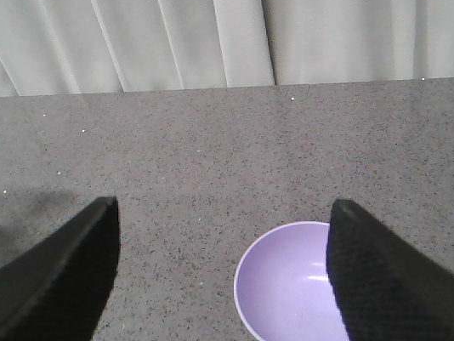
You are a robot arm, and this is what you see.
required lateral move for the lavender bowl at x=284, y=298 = right
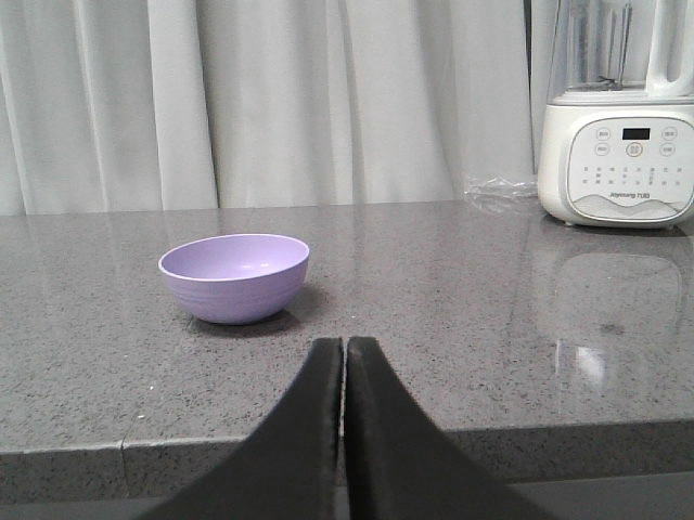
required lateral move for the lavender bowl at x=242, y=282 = left
